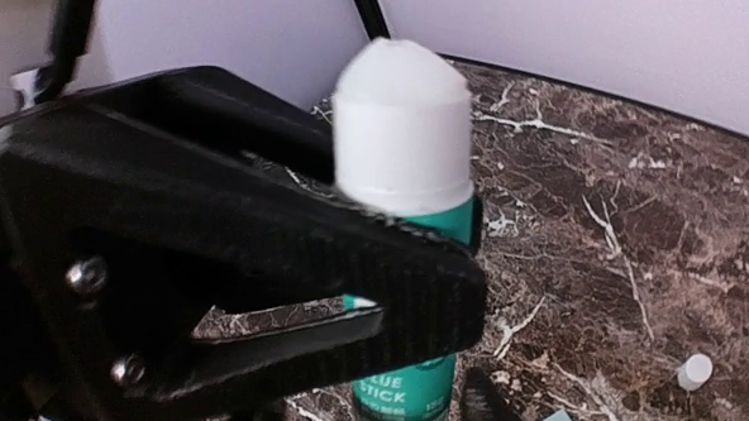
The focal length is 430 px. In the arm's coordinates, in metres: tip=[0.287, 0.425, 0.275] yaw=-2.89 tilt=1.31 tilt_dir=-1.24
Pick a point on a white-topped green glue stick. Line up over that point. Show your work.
White-topped green glue stick: at (401, 100)
Where the gripper would land: (372, 387)
Gap right in the image ≈ 0.024 m
Gap up in the image ≈ 0.017 m
Image right, in the arm's axes = (cos(yaw), sin(yaw)) = (cos(-2.89), sin(-2.89)) = (-0.969, -0.249)
Image up, in the arm's axes = (-sin(yaw), cos(yaw)) = (0.249, -0.969)
Move = gap right × image right + gap up × image up = 0.024 × (-0.969, -0.249) + 0.017 × (0.249, -0.969) = (-0.019, -0.022) m
New position = tip + move = (0.287, 0.425) + (-0.019, -0.022) = (0.268, 0.403) m
Length of the move = √((-0.019)² + (-0.022)²) = 0.029 m
Lined up already (within 0.02 m)? 0.029 ≥ 0.02, so no
